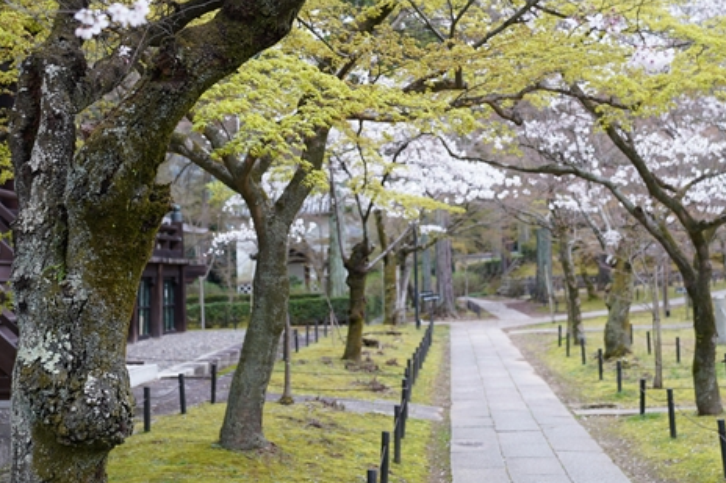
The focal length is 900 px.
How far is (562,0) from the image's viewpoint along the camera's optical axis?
1111 cm

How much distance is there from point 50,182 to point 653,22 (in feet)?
27.1

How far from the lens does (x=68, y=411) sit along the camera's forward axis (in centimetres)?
495

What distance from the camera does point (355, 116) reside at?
10130 mm

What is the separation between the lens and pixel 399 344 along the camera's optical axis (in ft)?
92.8

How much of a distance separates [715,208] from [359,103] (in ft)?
71.4

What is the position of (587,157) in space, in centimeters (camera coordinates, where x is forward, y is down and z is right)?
(2316, -217, 574)

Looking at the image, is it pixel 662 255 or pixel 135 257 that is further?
pixel 662 255

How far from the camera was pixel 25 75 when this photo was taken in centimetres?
573

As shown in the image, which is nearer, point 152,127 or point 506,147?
point 152,127

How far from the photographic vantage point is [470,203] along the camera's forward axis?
35.2 m

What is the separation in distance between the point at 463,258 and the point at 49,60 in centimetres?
5943

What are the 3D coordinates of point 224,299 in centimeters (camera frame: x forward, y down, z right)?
(4504, 291, -698)

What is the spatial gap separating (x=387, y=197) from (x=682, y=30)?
28.7 ft

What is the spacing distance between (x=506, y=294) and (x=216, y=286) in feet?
68.1

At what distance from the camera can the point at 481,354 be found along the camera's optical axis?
27460 millimetres

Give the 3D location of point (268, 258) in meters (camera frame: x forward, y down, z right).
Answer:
(11.32, 0.22, -1.20)

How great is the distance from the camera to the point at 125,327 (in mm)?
5326

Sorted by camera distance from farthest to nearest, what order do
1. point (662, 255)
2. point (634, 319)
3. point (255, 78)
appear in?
point (634, 319) → point (662, 255) → point (255, 78)

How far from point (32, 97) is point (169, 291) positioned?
2890 centimetres

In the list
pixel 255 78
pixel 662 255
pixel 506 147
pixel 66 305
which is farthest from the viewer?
pixel 662 255

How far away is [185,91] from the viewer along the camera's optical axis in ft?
17.9

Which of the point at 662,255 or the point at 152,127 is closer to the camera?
the point at 152,127
